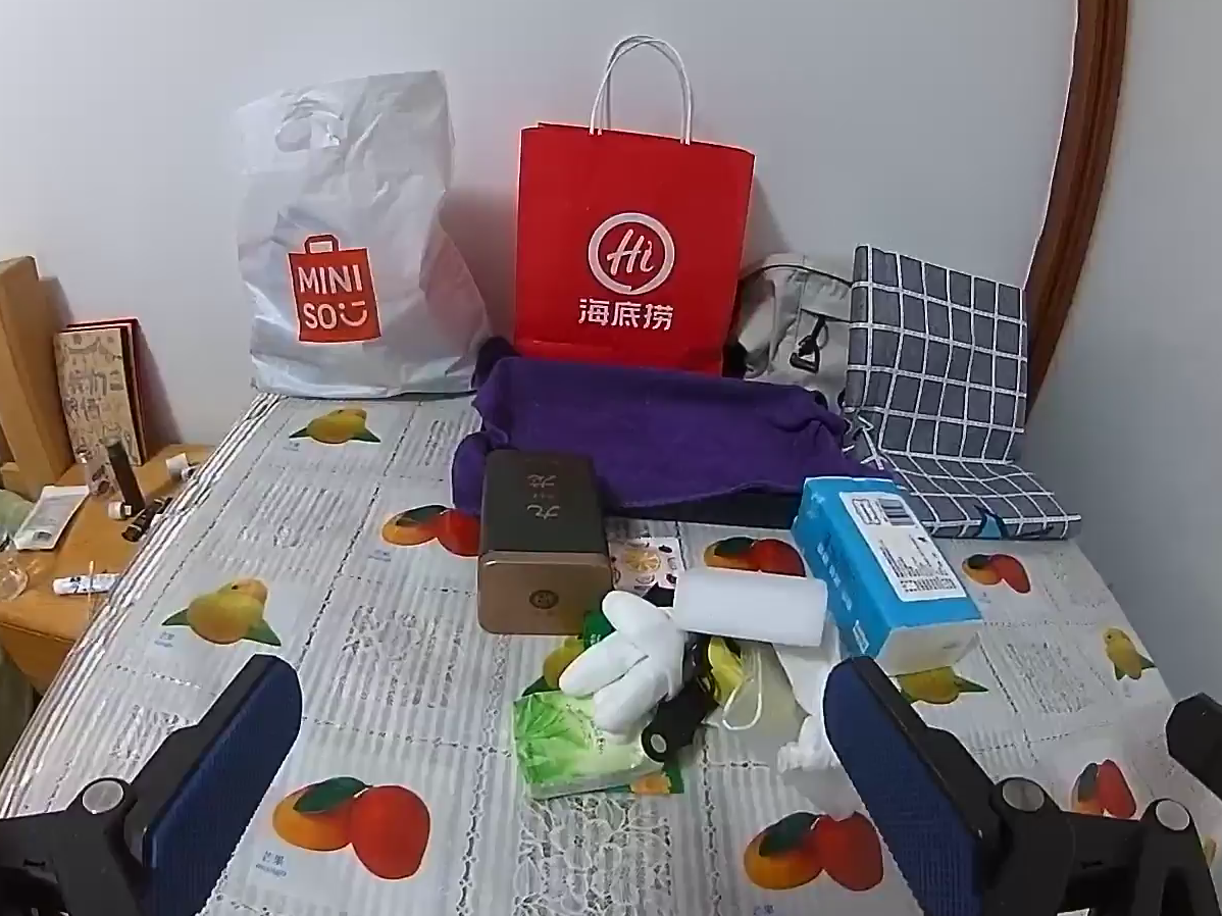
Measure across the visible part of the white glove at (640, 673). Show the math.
Physical size: about 5.2 cm
Edges: (591, 646), (675, 693)
Apparent size = sqrt((675 - 591)^2 + (693 - 646)^2) = 96 px
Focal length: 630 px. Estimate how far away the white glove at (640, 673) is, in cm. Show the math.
Distance = focal length * physical size / apparent size = 630 * 5.2 / 96 = 34.1 cm
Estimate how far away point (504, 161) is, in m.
0.63
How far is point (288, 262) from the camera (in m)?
0.52
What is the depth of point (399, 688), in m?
0.35
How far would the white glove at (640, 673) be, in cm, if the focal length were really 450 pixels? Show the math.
Distance = focal length * physical size / apparent size = 450 * 5.2 / 96 = 24.4 cm
